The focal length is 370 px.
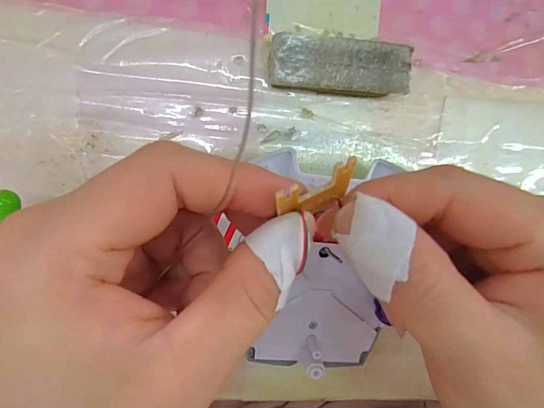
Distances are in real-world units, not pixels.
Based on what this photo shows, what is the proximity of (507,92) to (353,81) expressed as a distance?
0.094 m

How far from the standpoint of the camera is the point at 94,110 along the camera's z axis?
175 mm

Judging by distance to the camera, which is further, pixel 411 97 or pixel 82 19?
pixel 411 97

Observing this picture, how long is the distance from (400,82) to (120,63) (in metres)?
0.136

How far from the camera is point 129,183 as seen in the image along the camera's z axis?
0.081 metres

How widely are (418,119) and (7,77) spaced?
0.665ft

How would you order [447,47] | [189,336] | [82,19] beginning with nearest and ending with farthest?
[189,336], [82,19], [447,47]

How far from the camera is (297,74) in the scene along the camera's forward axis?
17.6cm

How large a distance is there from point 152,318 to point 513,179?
204 millimetres

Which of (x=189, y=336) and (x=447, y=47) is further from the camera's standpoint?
(x=447, y=47)

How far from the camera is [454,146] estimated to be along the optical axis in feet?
0.671

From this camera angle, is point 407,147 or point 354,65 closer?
point 354,65

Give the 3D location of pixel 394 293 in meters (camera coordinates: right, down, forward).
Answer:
(0.033, 0.024, 0.100)

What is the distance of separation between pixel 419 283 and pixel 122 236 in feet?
0.243

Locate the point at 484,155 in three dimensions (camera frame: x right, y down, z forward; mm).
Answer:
(116, -27, 206)

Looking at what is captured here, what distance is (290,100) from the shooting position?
0.628 ft

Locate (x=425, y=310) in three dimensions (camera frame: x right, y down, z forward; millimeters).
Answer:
(40, 28, 98)

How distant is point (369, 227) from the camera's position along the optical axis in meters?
0.106

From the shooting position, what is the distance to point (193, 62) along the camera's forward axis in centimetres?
18.1

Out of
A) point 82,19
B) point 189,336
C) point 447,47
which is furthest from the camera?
point 447,47

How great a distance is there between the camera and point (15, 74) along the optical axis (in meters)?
0.169

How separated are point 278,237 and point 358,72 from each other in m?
0.115

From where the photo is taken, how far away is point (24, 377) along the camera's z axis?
0.078 m
